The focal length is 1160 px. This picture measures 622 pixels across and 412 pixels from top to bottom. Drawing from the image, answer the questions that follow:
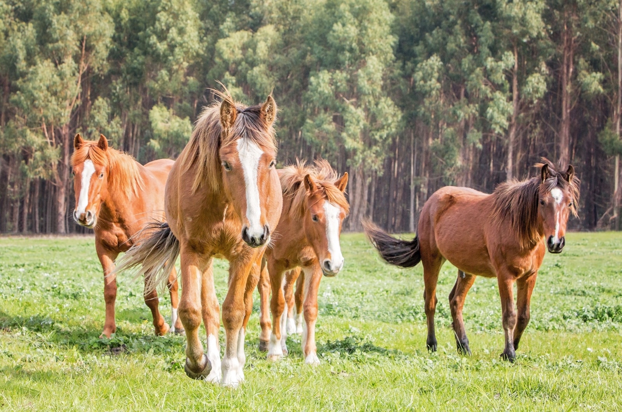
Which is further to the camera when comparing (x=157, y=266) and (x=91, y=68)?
(x=91, y=68)

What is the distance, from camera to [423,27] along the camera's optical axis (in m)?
79.6

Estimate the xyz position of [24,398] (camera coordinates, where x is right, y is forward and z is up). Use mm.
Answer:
(-2054, 8320, -1377)

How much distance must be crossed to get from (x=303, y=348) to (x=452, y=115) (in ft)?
198

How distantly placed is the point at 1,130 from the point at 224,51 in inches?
606

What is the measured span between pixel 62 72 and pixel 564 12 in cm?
3093

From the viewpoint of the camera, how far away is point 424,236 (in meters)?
16.7

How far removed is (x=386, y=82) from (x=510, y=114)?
37.0 feet

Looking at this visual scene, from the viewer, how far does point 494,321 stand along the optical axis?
770 inches

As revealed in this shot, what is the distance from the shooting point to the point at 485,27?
2719 inches

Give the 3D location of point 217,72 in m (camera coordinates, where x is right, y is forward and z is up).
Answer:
(-6.38, 79.25, 9.08)

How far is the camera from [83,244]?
5306 cm

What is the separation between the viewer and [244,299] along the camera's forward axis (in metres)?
10.2

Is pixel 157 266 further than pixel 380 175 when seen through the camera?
No

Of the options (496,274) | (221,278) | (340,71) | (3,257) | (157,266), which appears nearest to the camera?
(157,266)

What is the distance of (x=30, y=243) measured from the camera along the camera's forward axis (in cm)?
5450

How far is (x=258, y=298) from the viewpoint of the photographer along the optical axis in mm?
23906

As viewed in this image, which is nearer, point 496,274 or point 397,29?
point 496,274

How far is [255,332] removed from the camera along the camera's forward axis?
16422 mm

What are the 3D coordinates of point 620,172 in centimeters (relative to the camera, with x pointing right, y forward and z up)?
(1833, 6875, 197)

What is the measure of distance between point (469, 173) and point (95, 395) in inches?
2639

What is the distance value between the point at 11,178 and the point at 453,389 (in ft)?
241

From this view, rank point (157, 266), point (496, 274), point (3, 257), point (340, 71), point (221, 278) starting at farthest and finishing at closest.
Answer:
point (340, 71) → point (3, 257) → point (221, 278) → point (496, 274) → point (157, 266)
